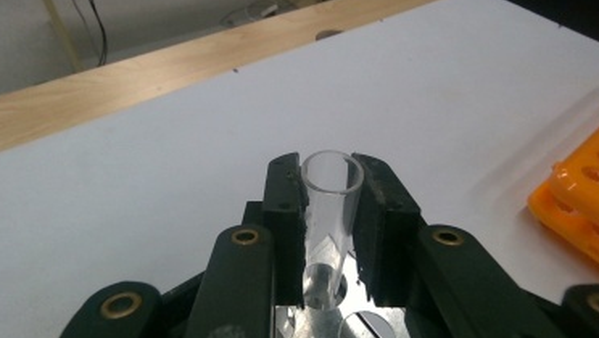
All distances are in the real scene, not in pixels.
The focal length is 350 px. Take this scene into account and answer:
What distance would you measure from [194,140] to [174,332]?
21.7cm

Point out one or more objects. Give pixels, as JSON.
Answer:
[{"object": "clear open-topped tube", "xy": [330, 219]}]

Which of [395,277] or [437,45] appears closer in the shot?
[395,277]

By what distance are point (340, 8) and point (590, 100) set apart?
300mm

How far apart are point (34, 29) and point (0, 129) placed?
1772 mm

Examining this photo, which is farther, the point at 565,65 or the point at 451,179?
the point at 565,65

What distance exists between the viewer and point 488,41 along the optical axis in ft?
1.330

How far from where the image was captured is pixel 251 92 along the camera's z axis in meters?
0.309

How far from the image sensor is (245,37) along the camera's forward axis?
1.338ft

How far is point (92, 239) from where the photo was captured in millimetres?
203

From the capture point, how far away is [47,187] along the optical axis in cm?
22.4

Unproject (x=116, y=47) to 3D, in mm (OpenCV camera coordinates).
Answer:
(-806, -536, 1524)

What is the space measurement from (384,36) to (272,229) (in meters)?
0.367

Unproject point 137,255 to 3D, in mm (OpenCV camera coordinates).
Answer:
(-95, 50, 199)

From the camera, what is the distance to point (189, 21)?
172.0 cm

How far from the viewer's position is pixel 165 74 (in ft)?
1.143

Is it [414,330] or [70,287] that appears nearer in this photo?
[414,330]

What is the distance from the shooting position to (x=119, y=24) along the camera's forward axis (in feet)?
5.428
